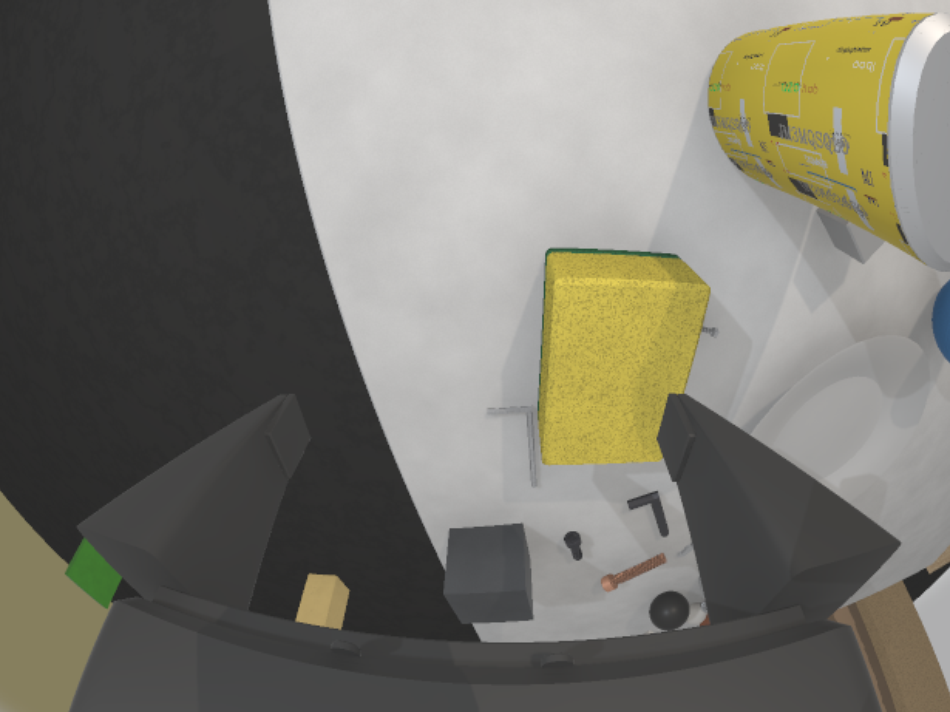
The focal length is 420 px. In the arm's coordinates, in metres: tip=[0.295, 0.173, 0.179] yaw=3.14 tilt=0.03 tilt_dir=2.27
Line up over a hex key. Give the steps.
Hex key: pixel (529, 430)
Spot straight below the gripper: (486, 290)
Offset right in the picture: about 0.021 m
Offset up in the picture: about -0.084 m
Picture right, in the arm's axes = (cos(yaw), sin(yaw)) = (cos(3.14), sin(3.14)) = (-1.000, 0.002)
Picture up, in the arm's axes = (-sin(yaw), cos(yaw)) = (-0.002, -1.000)
Move = offset right * picture right + offset up * picture up = 0.021 * (-1.000, 0.002) + (-0.084) * (-0.002, -1.000) = (-0.021, 0.084) m
Target = tip + move = (0.295, 0.173) + (-0.021, 0.084) = (0.274, 0.257) m
Distance to move = sqrt((-0.021)^2 + 0.084^2) = 0.087 m
Already lined up (within 0.02 m)? 0.087 >= 0.02, so no
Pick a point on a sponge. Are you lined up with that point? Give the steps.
Sponge: pixel (614, 351)
Spot straight below the gripper: (486, 290)
Offset right in the picture: about 0.052 m
Offset up in the picture: about -0.009 m
Picture right, in the arm's axes = (cos(yaw), sin(yaw)) = (cos(3.14), sin(3.14)) = (-1.000, 0.002)
Picture up, in the arm's axes = (-sin(yaw), cos(yaw)) = (-0.002, -1.000)
Move = offset right * picture right + offset up * picture up = 0.052 * (-1.000, 0.002) + (-0.009) * (-0.002, -1.000) = (-0.052, 0.009) m
Target = tip + move = (0.295, 0.173) + (-0.052, 0.009) = (0.243, 0.182) m
Distance to move = sqrt((-0.052)^2 + 0.009^2) = 0.053 m
Lined up (within 0.02 m)? 0.053 >= 0.02, so no
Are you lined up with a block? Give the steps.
Block: pixel (488, 573)
Spot straight below the gripper: (486, 290)
Offset right in the picture: about -0.005 m
Offset up in the picture: about -0.182 m
Picture right, in the arm's axes = (cos(yaw), sin(yaw)) = (cos(3.14), sin(3.14)) = (-1.000, 0.002)
Picture up, in the arm's axes = (-sin(yaw), cos(yaw)) = (-0.002, -1.000)
Move = offset right * picture right + offset up * picture up = -0.005 * (-1.000, 0.002) + (-0.182) * (-0.002, -1.000) = (0.005, 0.182) m
Target = tip + move = (0.295, 0.173) + (0.005, 0.182) = (0.300, 0.355) m
Distance to move = sqrt(0.005^2 + 0.182^2) = 0.182 m
Lined up (within 0.02 m)? 0.182 >= 0.02, so no
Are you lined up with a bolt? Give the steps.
Bolt: pixel (573, 542)
Spot straight below the gripper: (486, 290)
Offset right in the picture: about 0.057 m
Offset up in the picture: about -0.191 m
Picture right, in the arm's axes = (cos(yaw), sin(yaw)) = (cos(3.14), sin(3.14)) = (-1.000, 0.002)
Picture up, in the arm's axes = (-sin(yaw), cos(yaw)) = (-0.002, -1.000)
Move = offset right * picture right + offset up * picture up = 0.057 * (-1.000, 0.002) + (-0.191) * (-0.002, -1.000) = (-0.057, 0.191) m
Target = tip + move = (0.295, 0.173) + (-0.057, 0.191) = (0.238, 0.364) m
Distance to move = sqrt((-0.057)^2 + 0.191^2) = 0.199 m
Lined up (within 0.02 m)? 0.199 >= 0.02, so no
